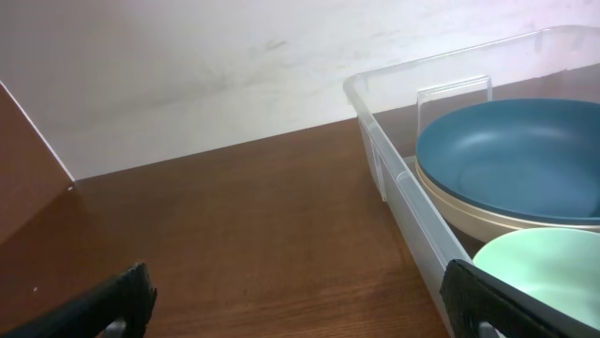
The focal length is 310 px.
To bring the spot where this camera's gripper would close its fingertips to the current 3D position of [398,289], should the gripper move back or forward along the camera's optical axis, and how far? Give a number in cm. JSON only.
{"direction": "forward", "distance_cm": 17.9}

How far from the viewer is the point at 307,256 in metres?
0.334

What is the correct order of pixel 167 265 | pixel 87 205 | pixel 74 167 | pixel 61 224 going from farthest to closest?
1. pixel 74 167
2. pixel 87 205
3. pixel 61 224
4. pixel 167 265

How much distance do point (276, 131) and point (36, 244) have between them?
0.453m

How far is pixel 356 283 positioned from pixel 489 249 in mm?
125

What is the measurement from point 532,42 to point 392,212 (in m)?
0.267

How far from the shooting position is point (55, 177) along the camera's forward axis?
642 mm

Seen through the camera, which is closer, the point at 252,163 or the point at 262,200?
the point at 262,200

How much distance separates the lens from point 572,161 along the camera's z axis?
1.010 feet

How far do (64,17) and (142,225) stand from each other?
1.316 ft

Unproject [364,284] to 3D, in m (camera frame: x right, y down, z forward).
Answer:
(0.060, 0.108, 0.286)

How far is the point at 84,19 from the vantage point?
0.534 metres

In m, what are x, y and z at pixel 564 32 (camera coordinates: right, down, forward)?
(0.302, -0.157, 0.345)

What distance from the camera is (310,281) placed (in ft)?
0.997

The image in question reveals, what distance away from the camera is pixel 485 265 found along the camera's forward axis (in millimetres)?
203

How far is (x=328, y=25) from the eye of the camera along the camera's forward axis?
0.542 metres

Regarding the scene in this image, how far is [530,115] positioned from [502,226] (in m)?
0.189

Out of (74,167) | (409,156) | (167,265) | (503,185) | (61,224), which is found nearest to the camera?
(503,185)

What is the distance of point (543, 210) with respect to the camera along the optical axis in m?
0.277

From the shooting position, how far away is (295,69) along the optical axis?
22.78 inches

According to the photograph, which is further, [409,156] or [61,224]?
[61,224]

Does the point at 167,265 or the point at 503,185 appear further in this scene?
the point at 167,265

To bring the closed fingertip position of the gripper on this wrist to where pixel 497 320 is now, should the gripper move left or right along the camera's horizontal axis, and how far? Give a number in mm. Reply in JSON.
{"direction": "right", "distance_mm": 47}

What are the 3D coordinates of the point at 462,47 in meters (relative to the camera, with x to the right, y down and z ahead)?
(0.299, -0.226, 0.559)

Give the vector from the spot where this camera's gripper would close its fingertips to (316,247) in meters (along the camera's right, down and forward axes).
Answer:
(0.018, 0.053, 0.246)

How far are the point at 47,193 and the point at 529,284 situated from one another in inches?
31.12

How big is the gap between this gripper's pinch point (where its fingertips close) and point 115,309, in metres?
0.050
